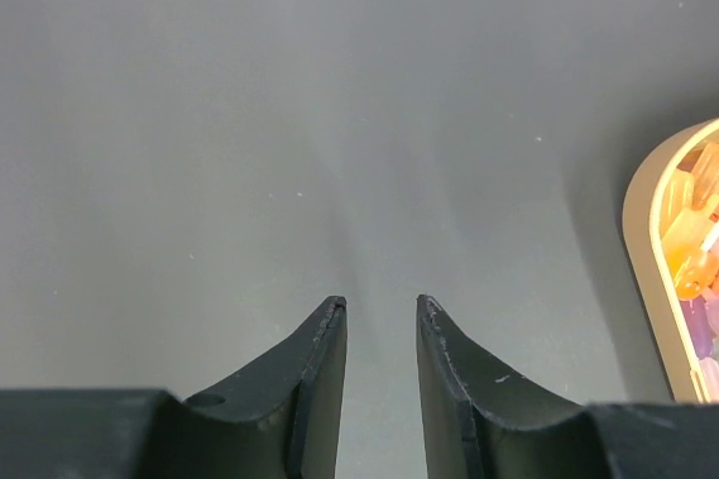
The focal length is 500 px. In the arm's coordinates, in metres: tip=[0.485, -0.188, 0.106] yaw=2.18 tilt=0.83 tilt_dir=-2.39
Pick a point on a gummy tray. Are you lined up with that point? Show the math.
Gummy tray: pixel (691, 379)
Spot straight below the gripper: (409, 275)
Offset right in the picture ≈ 0.107 m
Offset up in the picture ≈ -0.032 m
Picture right, in the arm's axes = (cos(yaw), sin(yaw)) = (cos(2.18), sin(2.18)) = (-0.572, 0.820)
Picture up, in the arm's axes = (-sin(yaw), cos(yaw)) = (-0.820, -0.572)
Move = offset right × picture right + offset up × picture up = 0.107 × (-0.572, 0.820) + (-0.032) × (-0.820, -0.572) = (-0.035, 0.106) m
New position = tip + move = (0.485, -0.188) + (-0.035, 0.106) = (0.450, -0.082) m
Length of the move = √((-0.035)² + 0.106²) = 0.112 m
Lined up (within 0.02 m)? 0.112 ≥ 0.02, so no
